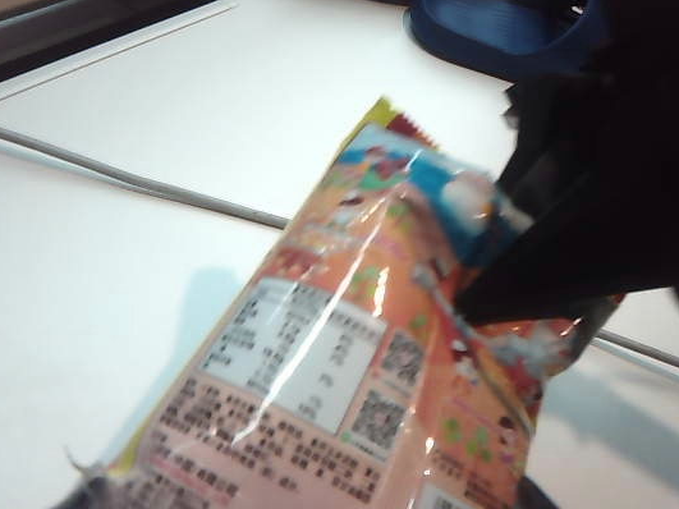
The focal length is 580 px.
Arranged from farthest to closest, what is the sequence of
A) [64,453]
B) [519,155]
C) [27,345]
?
[27,345]
[64,453]
[519,155]

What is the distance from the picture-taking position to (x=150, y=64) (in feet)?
1.519

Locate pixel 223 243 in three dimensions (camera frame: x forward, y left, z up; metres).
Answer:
(0.385, 0.076, 0.007)

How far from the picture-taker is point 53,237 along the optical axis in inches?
14.15

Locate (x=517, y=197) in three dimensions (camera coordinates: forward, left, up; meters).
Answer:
(0.193, -0.060, 0.019)

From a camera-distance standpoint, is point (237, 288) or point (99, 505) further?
point (237, 288)

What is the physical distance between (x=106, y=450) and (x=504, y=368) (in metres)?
0.220

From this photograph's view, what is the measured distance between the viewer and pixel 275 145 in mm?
447

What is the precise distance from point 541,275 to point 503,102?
0.417 meters

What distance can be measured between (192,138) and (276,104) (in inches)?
3.12

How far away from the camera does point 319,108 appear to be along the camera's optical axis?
19.00 inches

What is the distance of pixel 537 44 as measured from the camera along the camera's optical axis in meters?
0.558

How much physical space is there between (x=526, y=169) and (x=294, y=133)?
28.9 cm

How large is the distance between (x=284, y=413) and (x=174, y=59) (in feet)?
1.351

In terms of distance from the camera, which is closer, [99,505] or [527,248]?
[99,505]

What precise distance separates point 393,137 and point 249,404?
3.80 inches

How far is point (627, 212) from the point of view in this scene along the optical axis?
168 mm

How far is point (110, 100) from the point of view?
1.419 feet

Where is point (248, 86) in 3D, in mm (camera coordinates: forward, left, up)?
(476, 73, 136)

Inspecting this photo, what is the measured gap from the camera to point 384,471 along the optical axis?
13.7cm

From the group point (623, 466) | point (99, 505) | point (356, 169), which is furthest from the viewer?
point (623, 466)

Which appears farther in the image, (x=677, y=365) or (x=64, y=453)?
(x=677, y=365)

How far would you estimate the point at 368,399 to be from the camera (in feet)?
0.451
